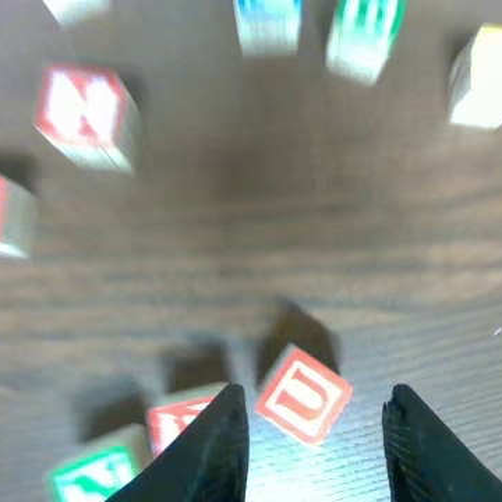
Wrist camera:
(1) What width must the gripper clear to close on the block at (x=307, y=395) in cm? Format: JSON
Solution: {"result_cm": 3.3}
